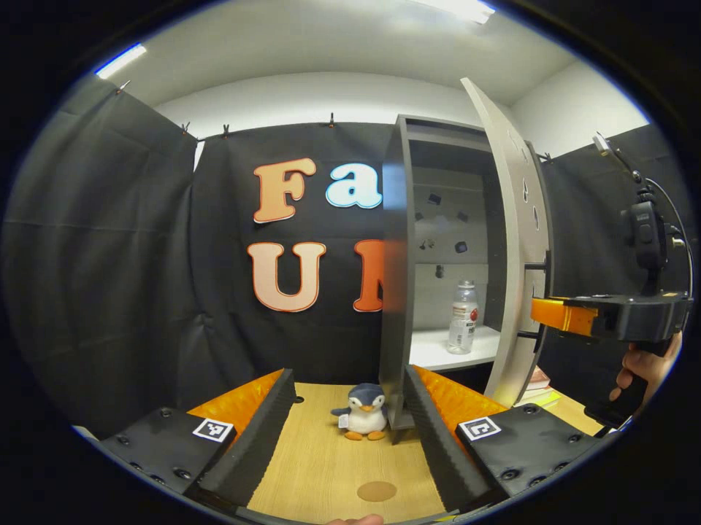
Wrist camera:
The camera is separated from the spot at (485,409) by 8 cm.
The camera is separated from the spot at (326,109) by 96 cm.
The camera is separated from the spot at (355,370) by 88 cm.
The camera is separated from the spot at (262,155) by 93 cm.
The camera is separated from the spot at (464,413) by 8 cm.
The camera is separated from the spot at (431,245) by 74 cm.
